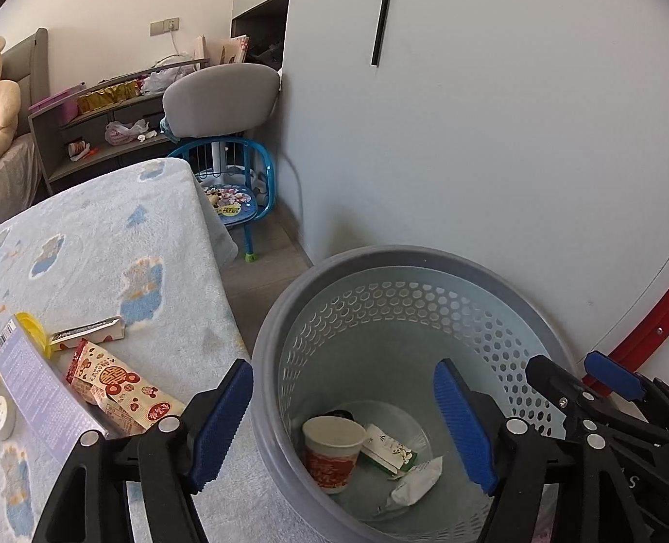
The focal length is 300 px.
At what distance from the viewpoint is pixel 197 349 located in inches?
7.86

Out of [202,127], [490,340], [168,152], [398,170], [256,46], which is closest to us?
[490,340]

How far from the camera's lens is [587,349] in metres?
0.237

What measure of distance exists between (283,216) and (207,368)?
0.934m

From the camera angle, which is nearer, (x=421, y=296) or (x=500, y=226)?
(x=421, y=296)

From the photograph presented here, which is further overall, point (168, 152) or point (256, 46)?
point (256, 46)

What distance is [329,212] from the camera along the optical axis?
29.37 inches

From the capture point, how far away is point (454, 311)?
29.7 centimetres

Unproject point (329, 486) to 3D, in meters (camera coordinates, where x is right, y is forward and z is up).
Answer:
(-0.007, 0.275, -0.243)

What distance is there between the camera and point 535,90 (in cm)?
22.5

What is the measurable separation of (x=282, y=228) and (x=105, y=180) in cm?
72.7

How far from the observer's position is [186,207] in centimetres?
33.5

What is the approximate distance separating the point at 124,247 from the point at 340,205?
489 mm

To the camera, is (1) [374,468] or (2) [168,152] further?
(2) [168,152]

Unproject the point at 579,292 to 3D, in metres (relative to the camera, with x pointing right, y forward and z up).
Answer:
(0.264, 0.243, -0.016)

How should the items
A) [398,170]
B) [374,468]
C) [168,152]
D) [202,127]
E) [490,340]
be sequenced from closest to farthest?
[490,340], [374,468], [398,170], [202,127], [168,152]

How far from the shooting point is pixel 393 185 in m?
0.497

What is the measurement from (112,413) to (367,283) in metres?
0.231

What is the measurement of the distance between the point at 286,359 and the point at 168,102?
0.833 metres

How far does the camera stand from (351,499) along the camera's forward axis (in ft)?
0.973

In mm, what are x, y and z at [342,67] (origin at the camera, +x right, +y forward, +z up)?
(14, 516, 426)

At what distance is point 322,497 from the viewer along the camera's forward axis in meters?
0.110

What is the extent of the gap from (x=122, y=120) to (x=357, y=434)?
5.238ft
